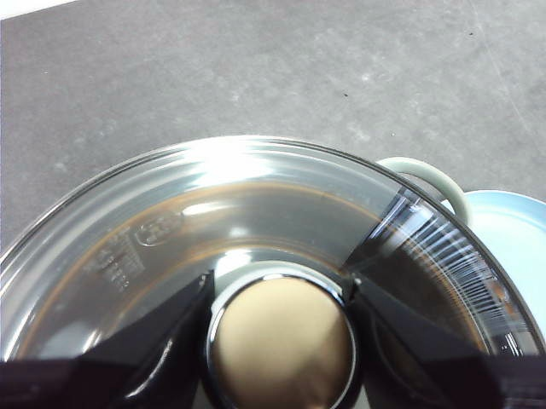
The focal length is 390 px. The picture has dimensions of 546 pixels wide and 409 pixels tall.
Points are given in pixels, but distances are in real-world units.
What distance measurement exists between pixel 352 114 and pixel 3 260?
1.150 ft

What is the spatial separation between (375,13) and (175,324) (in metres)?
0.543

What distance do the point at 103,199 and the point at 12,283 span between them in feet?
0.162

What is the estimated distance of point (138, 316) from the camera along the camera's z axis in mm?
181

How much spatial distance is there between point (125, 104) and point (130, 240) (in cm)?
26.8

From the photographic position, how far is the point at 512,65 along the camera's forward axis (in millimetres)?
494

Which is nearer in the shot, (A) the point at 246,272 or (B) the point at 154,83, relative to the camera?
(A) the point at 246,272

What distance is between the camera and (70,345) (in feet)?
0.554

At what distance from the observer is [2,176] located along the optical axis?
348 mm

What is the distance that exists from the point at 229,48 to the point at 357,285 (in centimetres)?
41.6

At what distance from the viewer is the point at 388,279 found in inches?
7.46

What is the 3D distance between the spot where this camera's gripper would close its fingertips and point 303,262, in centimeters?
6.1

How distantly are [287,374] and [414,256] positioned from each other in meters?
0.116

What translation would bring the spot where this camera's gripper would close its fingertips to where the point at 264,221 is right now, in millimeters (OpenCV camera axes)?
(-8, -19, 59)

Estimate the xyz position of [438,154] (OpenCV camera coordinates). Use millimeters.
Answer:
(166, -53, 408)

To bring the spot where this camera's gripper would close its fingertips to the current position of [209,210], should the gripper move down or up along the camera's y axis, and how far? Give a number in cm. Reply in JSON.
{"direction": "up", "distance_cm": 2.4}

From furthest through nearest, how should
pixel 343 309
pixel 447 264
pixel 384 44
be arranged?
pixel 384 44 → pixel 447 264 → pixel 343 309

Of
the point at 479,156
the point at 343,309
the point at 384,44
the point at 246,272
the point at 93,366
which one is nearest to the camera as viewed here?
the point at 93,366

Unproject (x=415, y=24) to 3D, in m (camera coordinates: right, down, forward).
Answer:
(0.182, -0.242, 0.521)

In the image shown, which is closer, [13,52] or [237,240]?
[237,240]

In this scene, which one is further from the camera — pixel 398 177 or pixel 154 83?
pixel 154 83

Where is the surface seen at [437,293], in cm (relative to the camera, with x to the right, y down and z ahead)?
(7.5, 4.2, 18.5)

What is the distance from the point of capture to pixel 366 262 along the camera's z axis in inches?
7.51

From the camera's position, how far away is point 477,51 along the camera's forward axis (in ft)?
1.649

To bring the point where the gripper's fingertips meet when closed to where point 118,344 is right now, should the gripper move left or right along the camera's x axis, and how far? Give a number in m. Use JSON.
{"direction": "left", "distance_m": 0.035}

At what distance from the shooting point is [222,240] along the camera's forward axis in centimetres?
18.9

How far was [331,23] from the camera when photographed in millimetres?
507
